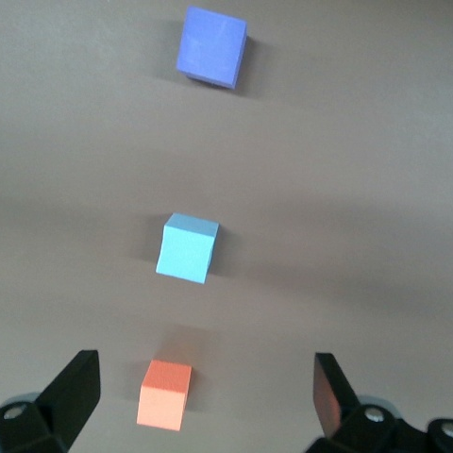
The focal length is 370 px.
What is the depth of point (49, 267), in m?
0.502
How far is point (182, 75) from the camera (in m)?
0.430
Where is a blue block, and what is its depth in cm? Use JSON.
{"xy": [214, 37], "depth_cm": 36.1}
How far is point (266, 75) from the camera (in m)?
0.427
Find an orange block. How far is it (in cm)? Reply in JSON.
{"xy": [163, 392], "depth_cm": 48.6}
